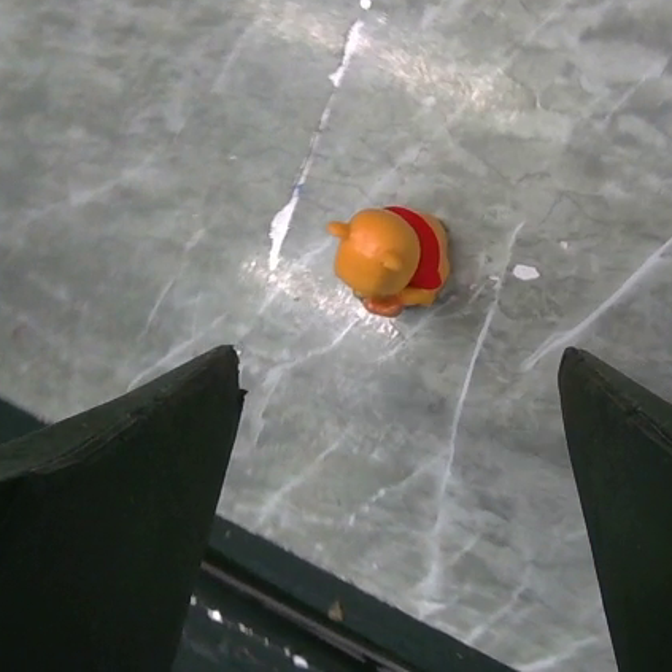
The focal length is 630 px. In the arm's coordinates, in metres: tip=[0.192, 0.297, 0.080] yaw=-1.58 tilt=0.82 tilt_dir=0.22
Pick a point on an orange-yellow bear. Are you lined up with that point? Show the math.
Orange-yellow bear: pixel (393, 259)
Where the gripper would land if it went straight down: (455, 324)
Gap right in the picture ≈ -0.008 m
Gap up in the picture ≈ 0.024 m
Picture right, in the arm's axes = (cos(yaw), sin(yaw)) = (cos(-1.58), sin(-1.58)) = (-0.009, -1.000)
Picture up, in the arm's axes = (-sin(yaw), cos(yaw)) = (1.000, -0.009)
Move = gap right × picture right + gap up × picture up = -0.008 × (-0.009, -1.000) + 0.024 × (1.000, -0.009) = (0.024, 0.008) m
New position = tip + move = (0.192, 0.297) + (0.024, 0.008) = (0.216, 0.305) m
Length of the move = √(0.024² + 0.008²) = 0.025 m
Lined up (within 0.02 m)? 0.025 ≥ 0.02, so no
